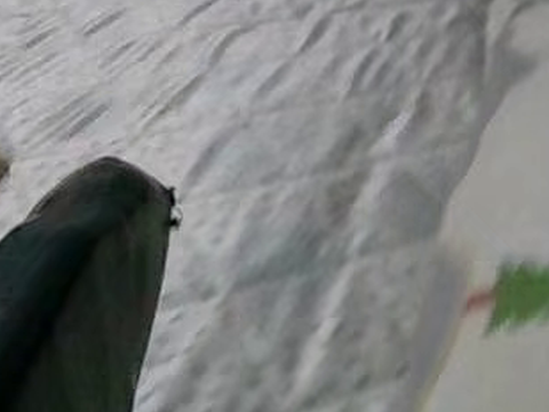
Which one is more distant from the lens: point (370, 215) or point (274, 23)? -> point (274, 23)
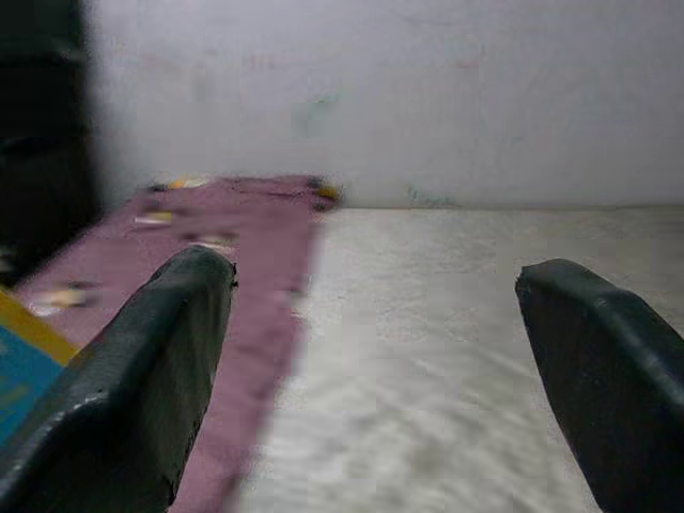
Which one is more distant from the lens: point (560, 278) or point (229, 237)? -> point (229, 237)
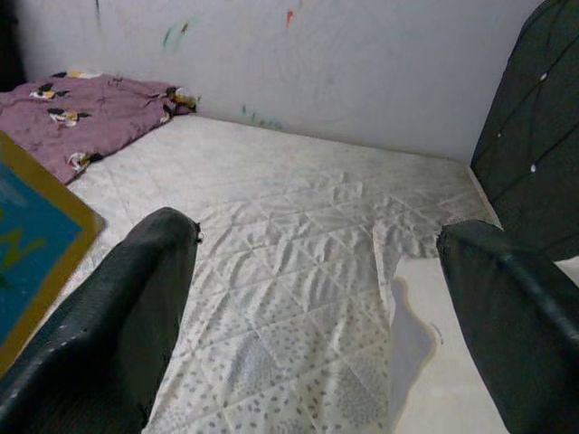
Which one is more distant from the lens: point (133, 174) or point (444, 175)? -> point (444, 175)
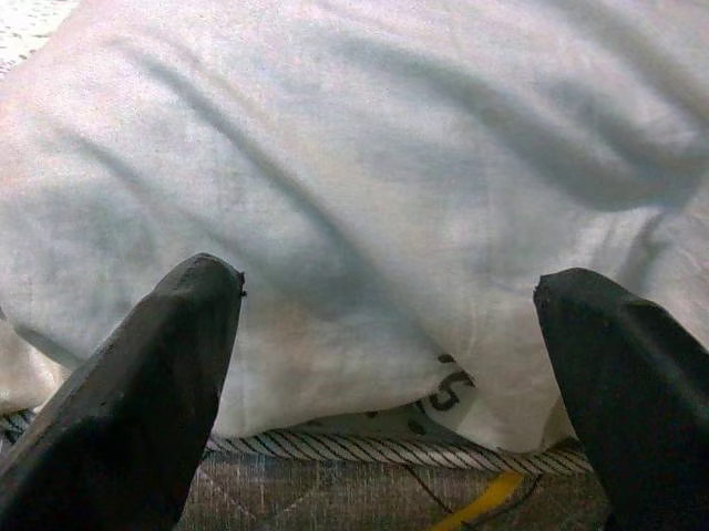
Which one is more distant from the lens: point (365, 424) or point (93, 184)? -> point (365, 424)
